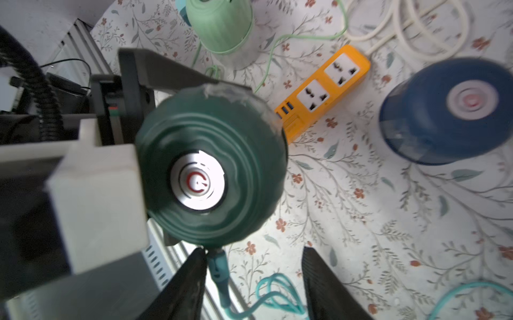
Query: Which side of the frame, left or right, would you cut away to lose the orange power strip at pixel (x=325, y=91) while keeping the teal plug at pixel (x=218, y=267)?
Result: Right
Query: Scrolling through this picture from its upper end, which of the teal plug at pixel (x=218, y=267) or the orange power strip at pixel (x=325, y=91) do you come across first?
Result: The orange power strip
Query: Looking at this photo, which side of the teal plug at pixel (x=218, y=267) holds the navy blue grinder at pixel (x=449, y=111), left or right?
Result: Right
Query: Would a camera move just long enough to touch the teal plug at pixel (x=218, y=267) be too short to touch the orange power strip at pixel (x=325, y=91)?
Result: Yes
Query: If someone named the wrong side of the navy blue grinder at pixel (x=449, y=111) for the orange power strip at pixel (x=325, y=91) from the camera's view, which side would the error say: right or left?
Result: Right
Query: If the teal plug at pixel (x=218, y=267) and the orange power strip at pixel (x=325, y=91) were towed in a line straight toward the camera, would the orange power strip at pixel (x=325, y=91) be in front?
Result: No
